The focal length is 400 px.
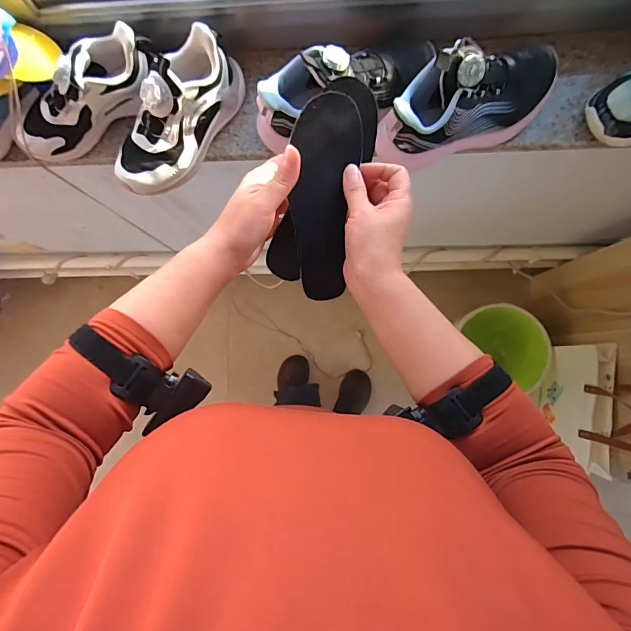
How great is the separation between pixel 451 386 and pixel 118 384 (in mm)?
275

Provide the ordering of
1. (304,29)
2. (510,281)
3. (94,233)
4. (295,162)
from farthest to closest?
1. (510,281)
2. (94,233)
3. (304,29)
4. (295,162)

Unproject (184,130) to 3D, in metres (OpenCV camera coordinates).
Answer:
(-0.159, -0.223, 0.491)

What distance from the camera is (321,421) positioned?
0.26m

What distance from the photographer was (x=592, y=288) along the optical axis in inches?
39.40

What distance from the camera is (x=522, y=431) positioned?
0.32 m

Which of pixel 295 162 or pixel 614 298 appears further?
pixel 614 298

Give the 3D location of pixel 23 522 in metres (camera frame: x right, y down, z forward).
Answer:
(-0.156, 0.110, 0.211)

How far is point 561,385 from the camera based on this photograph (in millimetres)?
1037

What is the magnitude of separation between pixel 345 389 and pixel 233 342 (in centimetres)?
41.2

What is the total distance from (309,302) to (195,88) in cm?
92.6

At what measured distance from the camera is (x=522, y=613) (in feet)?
0.58

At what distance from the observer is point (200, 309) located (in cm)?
36.4

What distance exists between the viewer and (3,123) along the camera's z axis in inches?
20.43

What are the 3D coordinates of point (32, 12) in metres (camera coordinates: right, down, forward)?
(-0.333, -0.356, 0.476)

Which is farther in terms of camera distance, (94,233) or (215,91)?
(94,233)

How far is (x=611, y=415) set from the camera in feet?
2.96

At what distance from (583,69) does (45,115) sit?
663 mm

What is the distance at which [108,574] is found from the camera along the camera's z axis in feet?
0.53

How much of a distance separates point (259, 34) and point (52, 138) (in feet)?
0.97

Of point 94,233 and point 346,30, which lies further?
point 94,233

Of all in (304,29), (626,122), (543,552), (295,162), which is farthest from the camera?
(304,29)

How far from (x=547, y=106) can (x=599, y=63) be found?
0.248ft
